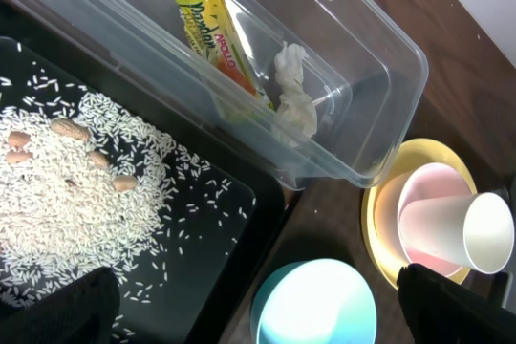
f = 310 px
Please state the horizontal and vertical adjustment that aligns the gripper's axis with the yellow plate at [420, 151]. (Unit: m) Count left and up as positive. (-0.20, -0.07)
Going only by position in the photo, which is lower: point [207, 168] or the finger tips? the finger tips
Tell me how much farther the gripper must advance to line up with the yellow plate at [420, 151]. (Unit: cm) 27
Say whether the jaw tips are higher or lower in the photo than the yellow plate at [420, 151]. lower
